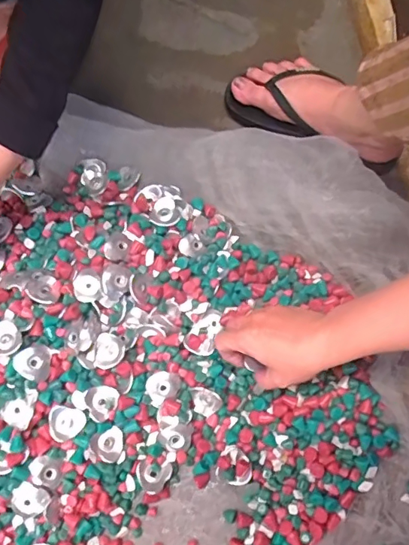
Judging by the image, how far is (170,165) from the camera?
59.4cm

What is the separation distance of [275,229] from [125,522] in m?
0.351

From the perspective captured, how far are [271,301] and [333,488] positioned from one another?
20.8cm

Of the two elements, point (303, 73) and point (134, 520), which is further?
point (303, 73)

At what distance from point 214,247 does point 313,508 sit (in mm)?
296

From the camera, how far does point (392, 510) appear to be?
19.21 inches

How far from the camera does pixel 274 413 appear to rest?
51.8 centimetres

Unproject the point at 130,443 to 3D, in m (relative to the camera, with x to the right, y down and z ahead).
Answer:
(-0.078, 0.180, 0.518)

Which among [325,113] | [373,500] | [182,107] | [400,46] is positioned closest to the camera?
[400,46]

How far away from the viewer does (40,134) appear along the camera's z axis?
492mm

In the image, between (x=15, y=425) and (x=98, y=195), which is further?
(x=98, y=195)

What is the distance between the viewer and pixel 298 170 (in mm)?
531

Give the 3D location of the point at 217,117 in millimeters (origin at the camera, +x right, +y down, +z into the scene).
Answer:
(18, -205, 658)

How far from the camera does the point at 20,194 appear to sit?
0.607 m

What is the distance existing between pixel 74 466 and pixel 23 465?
0.048 metres

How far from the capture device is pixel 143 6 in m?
0.726

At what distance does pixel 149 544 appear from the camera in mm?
501

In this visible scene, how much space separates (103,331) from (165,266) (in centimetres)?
9.8

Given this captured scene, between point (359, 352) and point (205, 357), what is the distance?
0.614 feet

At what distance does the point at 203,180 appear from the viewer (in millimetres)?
582

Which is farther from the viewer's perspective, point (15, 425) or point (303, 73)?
point (303, 73)

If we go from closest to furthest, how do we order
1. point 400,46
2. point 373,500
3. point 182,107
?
point 400,46, point 373,500, point 182,107

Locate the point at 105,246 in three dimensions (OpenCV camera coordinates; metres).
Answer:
(-0.109, -0.029, 0.550)
